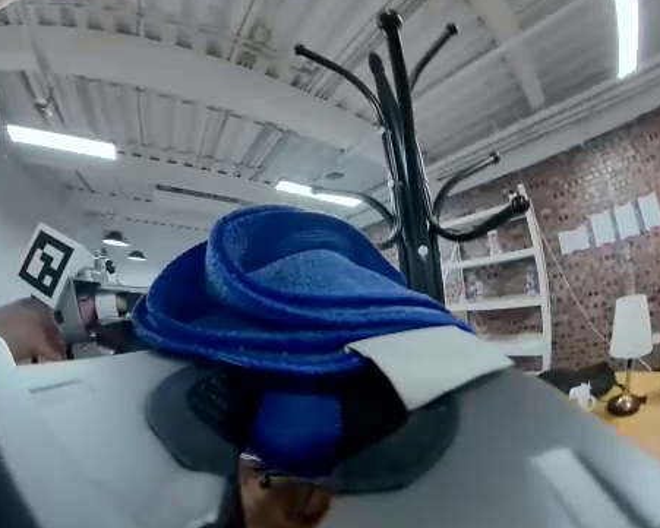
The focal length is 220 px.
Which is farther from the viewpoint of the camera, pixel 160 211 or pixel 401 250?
pixel 160 211

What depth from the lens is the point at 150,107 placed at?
133.6 centimetres

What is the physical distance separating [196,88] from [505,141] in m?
2.76

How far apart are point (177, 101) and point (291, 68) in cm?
110.9

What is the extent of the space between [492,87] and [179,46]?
2.68 metres

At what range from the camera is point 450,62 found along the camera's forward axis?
3.997ft

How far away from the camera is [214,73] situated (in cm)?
104.7

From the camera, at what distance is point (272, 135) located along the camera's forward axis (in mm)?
2064

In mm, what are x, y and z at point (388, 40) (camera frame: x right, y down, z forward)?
(59, -195, 134)

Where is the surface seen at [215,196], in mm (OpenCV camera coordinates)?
(-1745, -988, 2994)

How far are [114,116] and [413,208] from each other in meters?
2.81

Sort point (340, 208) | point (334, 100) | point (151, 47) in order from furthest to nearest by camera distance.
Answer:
1. point (340, 208)
2. point (334, 100)
3. point (151, 47)

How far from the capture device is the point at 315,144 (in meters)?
2.29

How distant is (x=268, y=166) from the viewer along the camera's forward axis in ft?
8.80

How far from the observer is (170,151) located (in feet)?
6.77

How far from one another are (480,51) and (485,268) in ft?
6.87

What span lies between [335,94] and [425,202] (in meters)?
1.91

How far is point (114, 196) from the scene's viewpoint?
9.886 ft

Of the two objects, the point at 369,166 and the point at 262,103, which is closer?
the point at 262,103

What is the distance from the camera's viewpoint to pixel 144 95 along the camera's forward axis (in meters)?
1.19

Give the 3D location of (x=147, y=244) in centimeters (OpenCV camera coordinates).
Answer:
(-502.9, -33.0, 496.2)

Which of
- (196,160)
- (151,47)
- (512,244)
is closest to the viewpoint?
(151,47)

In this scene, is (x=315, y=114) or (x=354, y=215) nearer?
(x=315, y=114)
